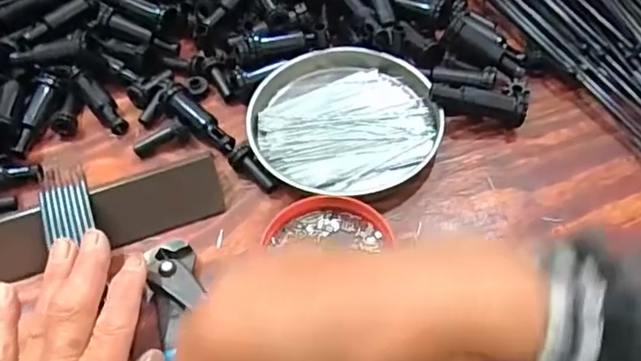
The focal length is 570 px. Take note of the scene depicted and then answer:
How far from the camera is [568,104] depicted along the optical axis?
1.401 ft

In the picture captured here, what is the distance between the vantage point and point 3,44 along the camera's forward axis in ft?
1.495

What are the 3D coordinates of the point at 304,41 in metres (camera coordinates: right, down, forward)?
(-0.012, -0.108, 0.443)

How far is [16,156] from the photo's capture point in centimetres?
40.8

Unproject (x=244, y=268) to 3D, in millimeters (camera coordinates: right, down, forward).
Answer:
(-30, 34, 223)

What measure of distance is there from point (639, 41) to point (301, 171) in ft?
0.864

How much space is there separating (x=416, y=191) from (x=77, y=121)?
260 mm

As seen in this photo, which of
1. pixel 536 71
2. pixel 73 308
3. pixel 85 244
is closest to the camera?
pixel 73 308

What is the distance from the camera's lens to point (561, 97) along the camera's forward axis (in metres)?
0.432

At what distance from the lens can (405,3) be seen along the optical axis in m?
0.469

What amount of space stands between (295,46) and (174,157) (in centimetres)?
12.6

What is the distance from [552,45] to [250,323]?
353 mm

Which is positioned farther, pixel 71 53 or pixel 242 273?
pixel 71 53

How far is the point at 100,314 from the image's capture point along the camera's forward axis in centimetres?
30.3

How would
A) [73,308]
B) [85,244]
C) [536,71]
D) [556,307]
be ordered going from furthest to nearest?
[536,71] > [85,244] > [73,308] > [556,307]

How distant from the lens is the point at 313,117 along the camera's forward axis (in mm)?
422

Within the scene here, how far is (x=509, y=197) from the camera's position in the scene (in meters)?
0.381

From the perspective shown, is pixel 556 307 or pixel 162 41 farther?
pixel 162 41

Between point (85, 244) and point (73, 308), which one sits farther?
point (85, 244)

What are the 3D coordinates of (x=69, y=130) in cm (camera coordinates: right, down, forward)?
(-18.6, -3.7, 42.6)

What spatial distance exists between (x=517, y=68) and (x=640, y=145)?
100 millimetres

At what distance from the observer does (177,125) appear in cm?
41.2

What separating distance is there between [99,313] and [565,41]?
0.382 metres
